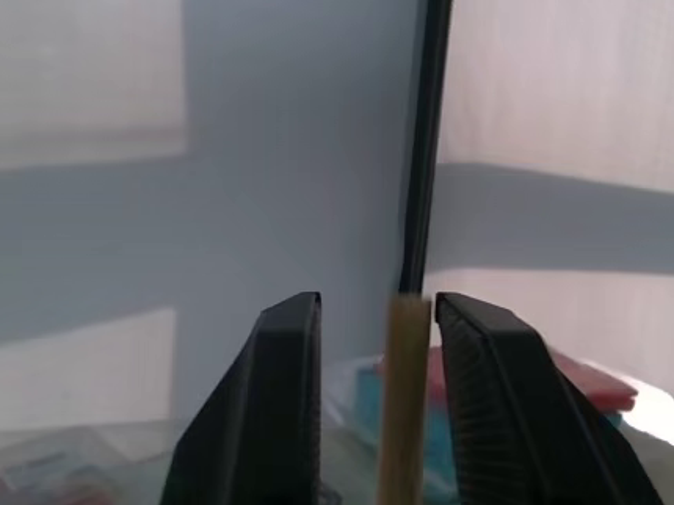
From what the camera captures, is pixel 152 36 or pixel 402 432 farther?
pixel 152 36

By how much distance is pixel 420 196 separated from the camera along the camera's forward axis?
2.651ft

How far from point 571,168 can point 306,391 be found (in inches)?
36.45

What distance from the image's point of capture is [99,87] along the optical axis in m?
0.62

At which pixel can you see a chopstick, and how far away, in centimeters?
[397,483], 9.9 centimeters

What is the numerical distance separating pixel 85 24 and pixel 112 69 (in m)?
0.05

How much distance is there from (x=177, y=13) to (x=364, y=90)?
0.25m

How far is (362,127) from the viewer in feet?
2.59

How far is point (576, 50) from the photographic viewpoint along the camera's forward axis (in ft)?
2.85

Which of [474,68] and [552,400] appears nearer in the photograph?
[552,400]

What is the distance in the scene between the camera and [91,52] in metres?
0.61

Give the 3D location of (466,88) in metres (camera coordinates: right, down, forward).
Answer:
(0.168, -0.213, 0.810)

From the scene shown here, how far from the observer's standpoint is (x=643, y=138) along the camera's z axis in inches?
37.85

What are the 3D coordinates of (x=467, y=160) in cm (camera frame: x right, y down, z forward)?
(17.5, -12.3, 83.5)

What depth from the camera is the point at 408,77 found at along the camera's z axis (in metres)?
0.80

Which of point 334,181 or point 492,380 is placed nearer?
point 492,380

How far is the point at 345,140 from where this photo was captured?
2.561 feet

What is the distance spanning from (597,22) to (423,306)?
3.002 ft
